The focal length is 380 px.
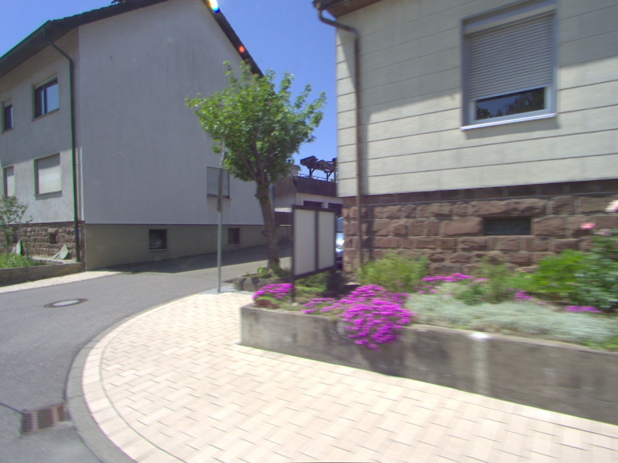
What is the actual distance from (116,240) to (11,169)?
744 centimetres

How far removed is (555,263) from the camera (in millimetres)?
3989

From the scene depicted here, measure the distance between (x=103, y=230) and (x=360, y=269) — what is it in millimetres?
11020

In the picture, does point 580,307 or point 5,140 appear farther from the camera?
point 5,140

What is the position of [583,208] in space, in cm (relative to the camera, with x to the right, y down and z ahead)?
(348, -28, 461)

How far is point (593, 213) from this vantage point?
14.9 feet

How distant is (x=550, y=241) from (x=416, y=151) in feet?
7.42

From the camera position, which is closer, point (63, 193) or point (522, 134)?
point (522, 134)

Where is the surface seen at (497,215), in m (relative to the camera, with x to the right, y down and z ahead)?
(2.67, -0.22, 5.22)

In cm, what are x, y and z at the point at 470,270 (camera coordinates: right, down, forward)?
(237, 54, 542)

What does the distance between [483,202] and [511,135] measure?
3.08 feet

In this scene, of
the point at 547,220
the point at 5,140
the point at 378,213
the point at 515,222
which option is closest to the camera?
the point at 547,220

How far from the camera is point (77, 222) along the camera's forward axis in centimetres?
1289

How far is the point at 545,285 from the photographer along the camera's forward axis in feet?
13.1

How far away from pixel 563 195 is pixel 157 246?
13.8 metres

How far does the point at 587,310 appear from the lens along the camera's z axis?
3.43 meters

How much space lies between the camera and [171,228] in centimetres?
1528

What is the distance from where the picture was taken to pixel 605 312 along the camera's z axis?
346cm

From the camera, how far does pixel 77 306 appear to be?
779 centimetres

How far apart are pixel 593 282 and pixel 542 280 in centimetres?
59

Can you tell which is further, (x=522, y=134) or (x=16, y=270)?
(x=16, y=270)

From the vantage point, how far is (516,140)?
502 centimetres

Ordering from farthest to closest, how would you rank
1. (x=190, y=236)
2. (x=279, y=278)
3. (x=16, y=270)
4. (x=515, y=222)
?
1. (x=190, y=236)
2. (x=16, y=270)
3. (x=279, y=278)
4. (x=515, y=222)
